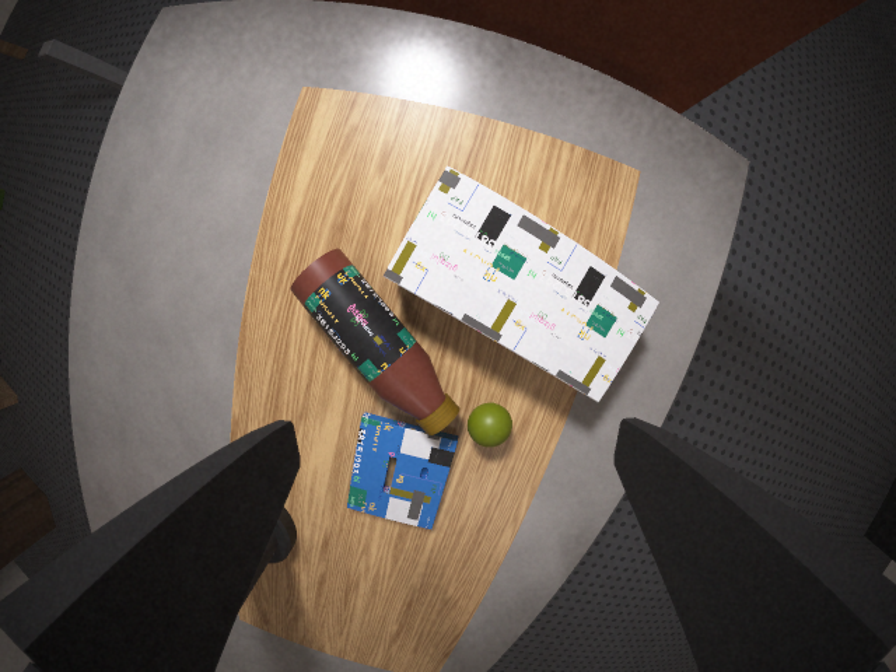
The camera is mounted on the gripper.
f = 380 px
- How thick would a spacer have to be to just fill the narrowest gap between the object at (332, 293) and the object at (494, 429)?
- about 1 cm
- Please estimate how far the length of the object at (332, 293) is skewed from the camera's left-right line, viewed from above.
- about 50 deg
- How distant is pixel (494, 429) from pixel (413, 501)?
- about 10 cm
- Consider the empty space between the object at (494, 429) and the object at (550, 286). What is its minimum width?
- about 4 cm
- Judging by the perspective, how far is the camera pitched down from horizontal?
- about 79 deg
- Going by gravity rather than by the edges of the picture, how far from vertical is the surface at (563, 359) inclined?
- about 90 deg
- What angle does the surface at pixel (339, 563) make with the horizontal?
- about 0 deg
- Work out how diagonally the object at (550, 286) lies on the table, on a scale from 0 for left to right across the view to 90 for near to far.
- about 30 deg
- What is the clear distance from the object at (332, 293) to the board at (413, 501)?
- about 1 cm
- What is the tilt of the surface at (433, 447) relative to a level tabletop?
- about 0 deg
